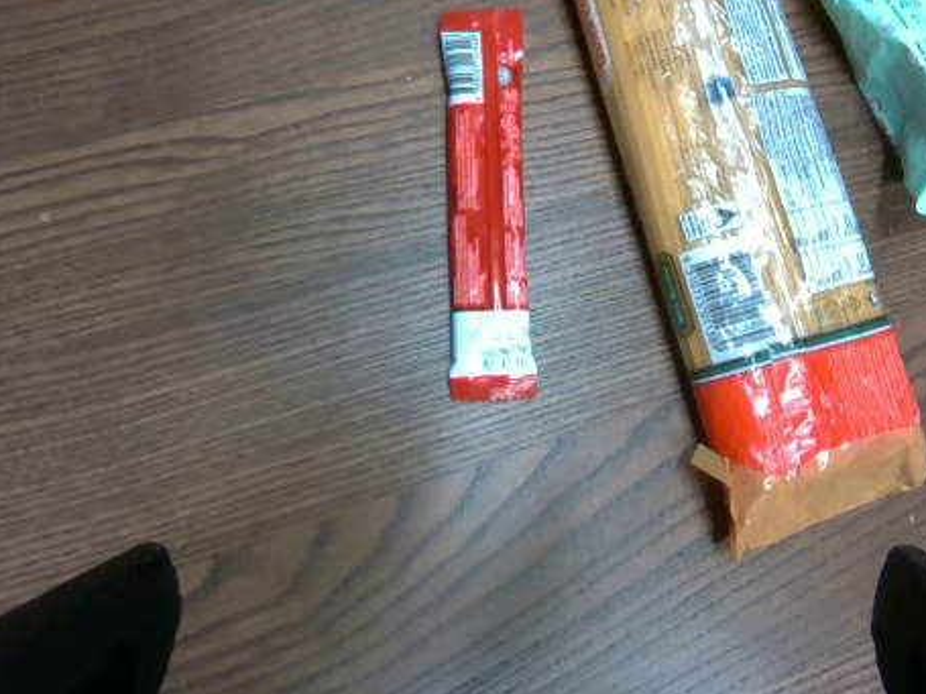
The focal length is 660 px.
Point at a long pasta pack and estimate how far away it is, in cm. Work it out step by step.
Pixel: (806, 403)
Edge pixels: (657, 267), (850, 203)
Size in pixels = √((850 - 657)² + (267 - 203)²) = 203 px
Physical size ≈ 7.9 cm
Distance from the camera = focal length · physical size / size in pixels = 660 · 7.9 / 203 = 25.7 cm
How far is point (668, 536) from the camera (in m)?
0.263
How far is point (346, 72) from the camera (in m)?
0.264
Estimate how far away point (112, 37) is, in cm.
25.2
